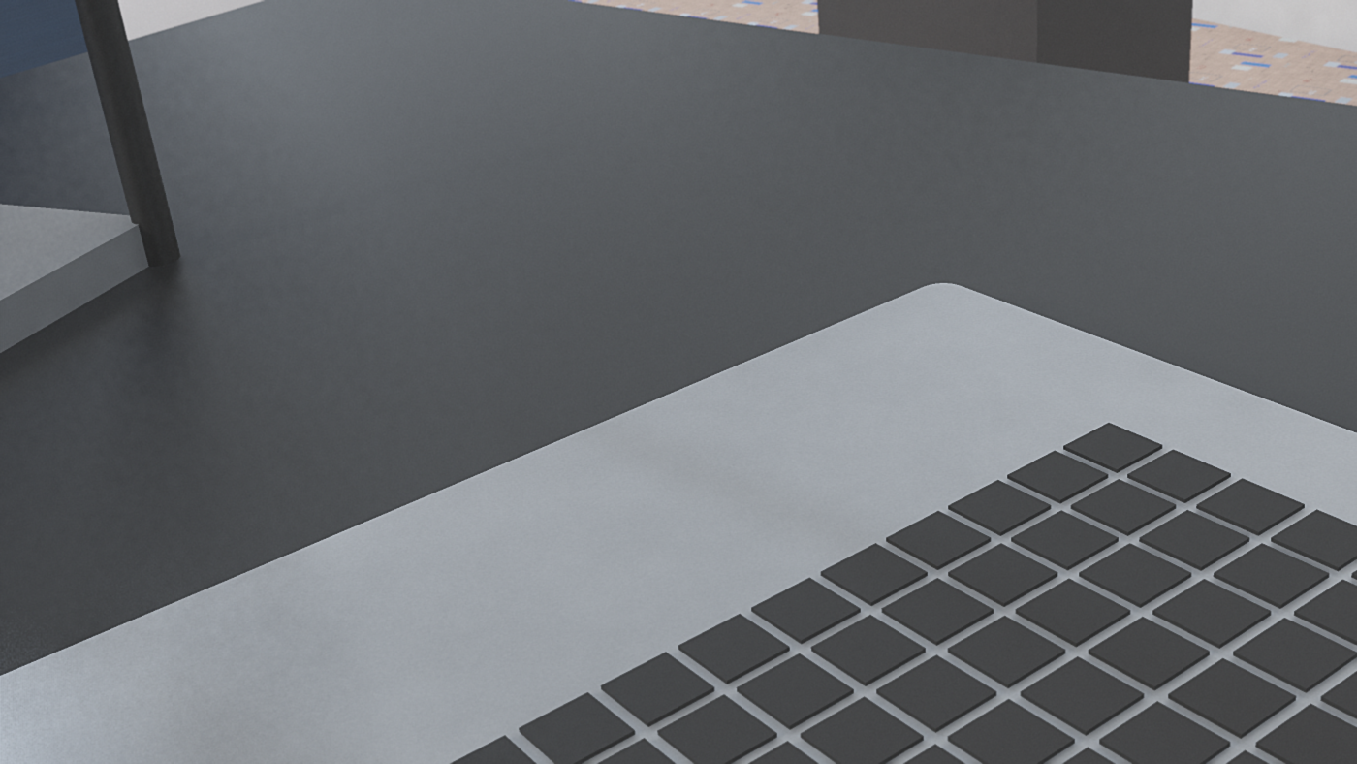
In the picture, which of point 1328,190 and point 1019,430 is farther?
point 1328,190

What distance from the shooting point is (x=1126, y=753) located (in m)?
0.29

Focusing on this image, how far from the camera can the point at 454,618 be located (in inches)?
13.89

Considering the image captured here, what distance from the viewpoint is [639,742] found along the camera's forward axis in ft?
1.01

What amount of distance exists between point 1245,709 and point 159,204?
1.374ft

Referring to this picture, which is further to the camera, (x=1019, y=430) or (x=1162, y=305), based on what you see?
(x=1162, y=305)

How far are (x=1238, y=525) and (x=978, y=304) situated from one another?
12.9cm

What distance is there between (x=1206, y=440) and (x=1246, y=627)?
0.251ft

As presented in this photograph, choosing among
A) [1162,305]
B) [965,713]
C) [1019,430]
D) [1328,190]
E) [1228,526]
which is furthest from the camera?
[1328,190]

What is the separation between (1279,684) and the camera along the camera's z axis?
308mm

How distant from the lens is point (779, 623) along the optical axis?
33.8 cm

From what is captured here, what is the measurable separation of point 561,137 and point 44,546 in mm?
316

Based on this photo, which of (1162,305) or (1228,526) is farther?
(1162,305)

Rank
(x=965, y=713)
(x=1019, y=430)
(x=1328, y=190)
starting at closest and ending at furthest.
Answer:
(x=965, y=713), (x=1019, y=430), (x=1328, y=190)

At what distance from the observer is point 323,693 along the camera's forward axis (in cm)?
33.3

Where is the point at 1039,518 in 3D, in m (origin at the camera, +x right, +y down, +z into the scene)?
(0.080, 0.030, 0.366)

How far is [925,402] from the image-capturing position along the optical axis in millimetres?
419

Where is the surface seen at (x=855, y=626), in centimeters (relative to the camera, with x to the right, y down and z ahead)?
(3.6, 4.9, 33.5)

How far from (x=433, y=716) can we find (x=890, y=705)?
8.8 cm

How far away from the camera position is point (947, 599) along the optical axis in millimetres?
340

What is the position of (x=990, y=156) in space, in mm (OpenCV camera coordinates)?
(115, -83, 611)

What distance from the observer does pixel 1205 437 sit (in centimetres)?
39.1

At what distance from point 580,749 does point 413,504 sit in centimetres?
10.7
